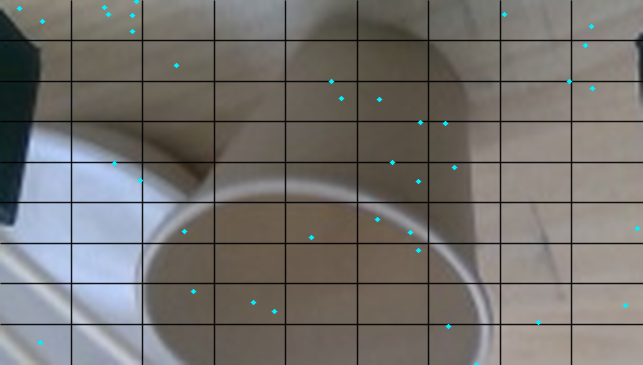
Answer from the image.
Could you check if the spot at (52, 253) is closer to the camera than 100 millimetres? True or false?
False
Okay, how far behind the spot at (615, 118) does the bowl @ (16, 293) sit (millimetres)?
72 millimetres
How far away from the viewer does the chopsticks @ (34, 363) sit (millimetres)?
254 millimetres
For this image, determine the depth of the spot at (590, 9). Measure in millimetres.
199 millimetres
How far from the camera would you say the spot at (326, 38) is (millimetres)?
210 millimetres
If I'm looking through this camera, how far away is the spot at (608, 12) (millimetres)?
199 millimetres
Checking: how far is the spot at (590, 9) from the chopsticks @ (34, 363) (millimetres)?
194 millimetres
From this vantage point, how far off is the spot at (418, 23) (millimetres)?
213 millimetres
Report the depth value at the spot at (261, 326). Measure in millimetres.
201 millimetres
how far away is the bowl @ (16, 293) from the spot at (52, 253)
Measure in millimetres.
18 millimetres
